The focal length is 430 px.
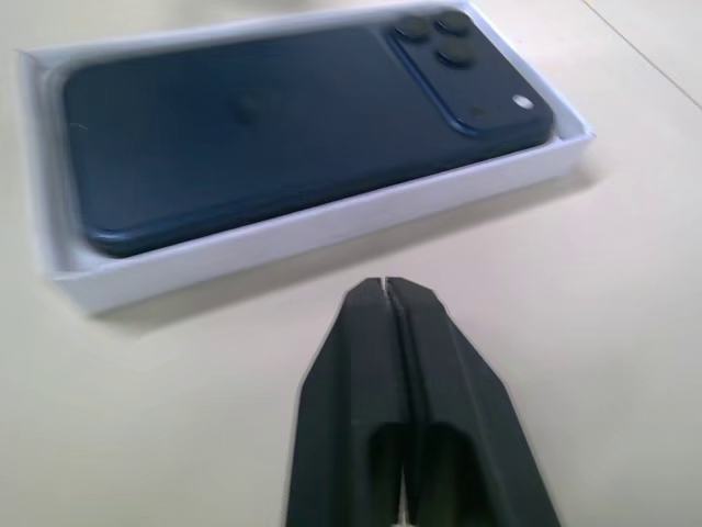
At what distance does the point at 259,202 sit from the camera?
0.425 ft

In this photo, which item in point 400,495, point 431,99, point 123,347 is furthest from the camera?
point 431,99

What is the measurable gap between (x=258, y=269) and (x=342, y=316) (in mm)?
71

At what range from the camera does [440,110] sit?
167mm

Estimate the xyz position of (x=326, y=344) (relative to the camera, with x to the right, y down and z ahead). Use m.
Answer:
(-0.003, 0.014, 0.074)

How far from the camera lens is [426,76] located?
174 mm

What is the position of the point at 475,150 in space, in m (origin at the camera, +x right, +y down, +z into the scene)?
(0.048, -0.042, 0.160)

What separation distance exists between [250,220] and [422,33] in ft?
0.393

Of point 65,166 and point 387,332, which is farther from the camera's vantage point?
point 65,166

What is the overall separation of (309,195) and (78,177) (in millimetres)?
69

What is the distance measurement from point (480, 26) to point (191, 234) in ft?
0.570

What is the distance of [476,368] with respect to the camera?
66mm

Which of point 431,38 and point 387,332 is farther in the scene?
point 431,38

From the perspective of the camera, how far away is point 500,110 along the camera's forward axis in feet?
0.553

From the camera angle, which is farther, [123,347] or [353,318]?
[123,347]

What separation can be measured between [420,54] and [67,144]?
13.8 centimetres

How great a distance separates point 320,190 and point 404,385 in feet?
0.284

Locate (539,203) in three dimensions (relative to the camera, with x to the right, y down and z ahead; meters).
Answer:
(0.080, -0.025, 0.177)

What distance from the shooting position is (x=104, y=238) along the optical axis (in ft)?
0.393

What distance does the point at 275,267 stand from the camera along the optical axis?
143 millimetres

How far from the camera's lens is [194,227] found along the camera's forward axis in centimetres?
12.4

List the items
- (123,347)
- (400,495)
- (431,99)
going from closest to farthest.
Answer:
(400,495), (123,347), (431,99)

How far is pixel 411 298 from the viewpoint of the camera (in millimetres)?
78
